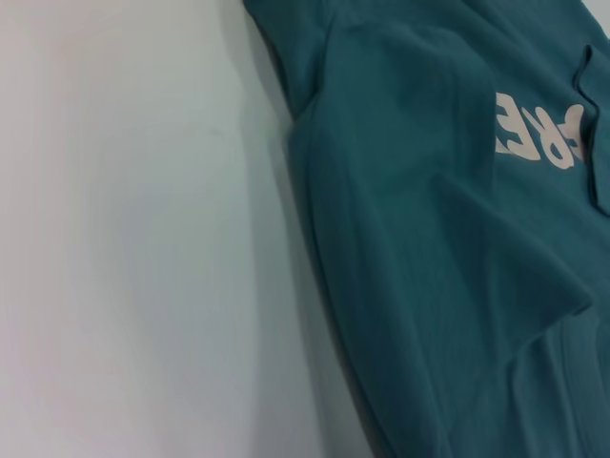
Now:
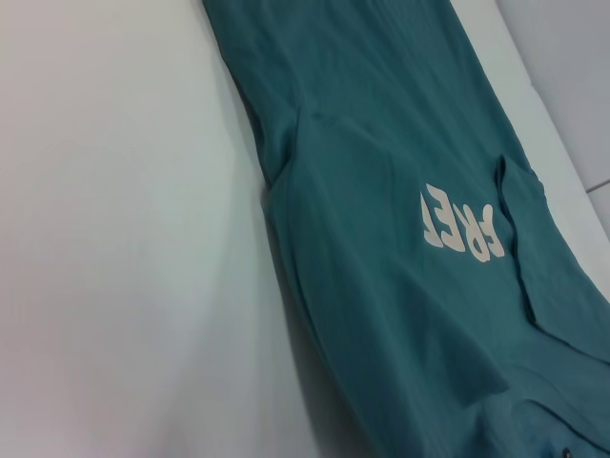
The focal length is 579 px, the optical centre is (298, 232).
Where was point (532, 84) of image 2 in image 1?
out of view
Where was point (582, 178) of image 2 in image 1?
out of view
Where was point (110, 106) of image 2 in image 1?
[216, 249]
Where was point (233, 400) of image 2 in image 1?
out of view
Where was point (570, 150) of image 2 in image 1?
out of view
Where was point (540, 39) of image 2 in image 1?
out of view
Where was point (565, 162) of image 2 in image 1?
out of view
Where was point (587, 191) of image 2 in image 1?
out of view
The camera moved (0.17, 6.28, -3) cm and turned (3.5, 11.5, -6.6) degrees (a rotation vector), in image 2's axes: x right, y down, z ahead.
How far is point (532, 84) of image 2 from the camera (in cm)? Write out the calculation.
Same point in image 1: out of view, so can't triangulate
Depth ≈ 95.8 cm
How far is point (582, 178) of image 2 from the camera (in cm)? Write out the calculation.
Same point in image 1: out of view, so can't triangulate
Depth ≈ 90.5 cm
